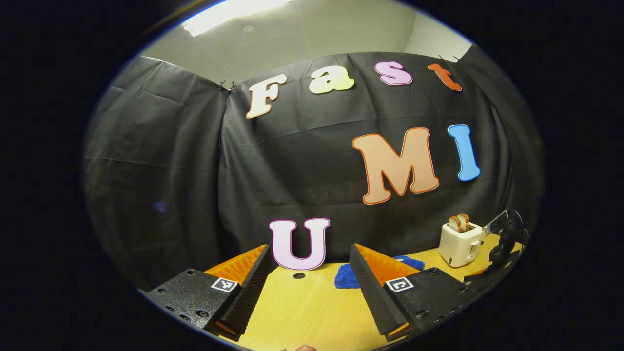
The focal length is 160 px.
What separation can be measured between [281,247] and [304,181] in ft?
1.169

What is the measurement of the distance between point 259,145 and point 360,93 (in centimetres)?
59.1

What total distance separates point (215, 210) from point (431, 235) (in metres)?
1.065

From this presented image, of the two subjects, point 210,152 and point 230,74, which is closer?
point 210,152

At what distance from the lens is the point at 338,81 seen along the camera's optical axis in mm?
702

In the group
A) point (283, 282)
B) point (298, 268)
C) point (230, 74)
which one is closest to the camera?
point (283, 282)

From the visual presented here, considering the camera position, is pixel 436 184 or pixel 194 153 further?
pixel 194 153

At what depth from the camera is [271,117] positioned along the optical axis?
0.756 meters

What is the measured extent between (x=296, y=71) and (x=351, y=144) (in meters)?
0.760

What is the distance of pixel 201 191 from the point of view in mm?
626

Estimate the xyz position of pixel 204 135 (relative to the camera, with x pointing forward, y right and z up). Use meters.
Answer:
(0.693, -0.602, 0.269)

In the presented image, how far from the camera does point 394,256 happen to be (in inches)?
21.70

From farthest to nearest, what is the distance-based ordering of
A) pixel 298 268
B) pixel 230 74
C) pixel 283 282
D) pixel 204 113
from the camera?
pixel 230 74
pixel 204 113
pixel 298 268
pixel 283 282

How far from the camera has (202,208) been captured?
60.8 centimetres

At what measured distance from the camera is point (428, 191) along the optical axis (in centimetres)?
51.2

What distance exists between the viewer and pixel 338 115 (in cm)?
64.3

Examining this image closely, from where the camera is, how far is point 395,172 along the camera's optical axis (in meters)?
0.549

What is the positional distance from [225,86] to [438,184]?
5.549ft

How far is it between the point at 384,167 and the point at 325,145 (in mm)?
264

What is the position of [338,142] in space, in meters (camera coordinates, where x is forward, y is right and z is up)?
(0.620, 0.109, 0.166)

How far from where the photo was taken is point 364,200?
58.5cm

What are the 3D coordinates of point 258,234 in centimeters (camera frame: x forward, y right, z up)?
(69.6, -26.3, -31.9)

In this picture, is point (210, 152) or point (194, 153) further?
point (210, 152)
